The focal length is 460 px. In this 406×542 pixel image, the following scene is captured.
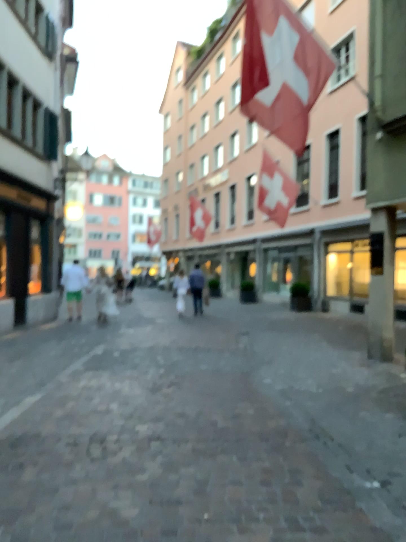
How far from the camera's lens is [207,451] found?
3.38 meters

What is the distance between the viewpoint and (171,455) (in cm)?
328

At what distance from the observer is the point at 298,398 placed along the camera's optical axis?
16.0 ft

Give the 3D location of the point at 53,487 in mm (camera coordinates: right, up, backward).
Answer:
(-908, -1348, -2789)

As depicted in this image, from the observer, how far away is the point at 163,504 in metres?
2.59

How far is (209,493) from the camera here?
273 centimetres

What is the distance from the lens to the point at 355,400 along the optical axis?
15.9 ft

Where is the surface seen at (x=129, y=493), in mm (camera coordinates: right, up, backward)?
(-432, -1346, -2707)

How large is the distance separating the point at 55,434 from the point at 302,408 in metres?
2.34

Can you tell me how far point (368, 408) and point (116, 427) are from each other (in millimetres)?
2490

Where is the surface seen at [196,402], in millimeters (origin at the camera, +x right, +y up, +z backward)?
(-56, -1379, -4613)

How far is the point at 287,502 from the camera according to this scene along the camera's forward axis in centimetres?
269

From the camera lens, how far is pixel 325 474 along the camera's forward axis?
3102mm

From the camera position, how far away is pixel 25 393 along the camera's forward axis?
473cm
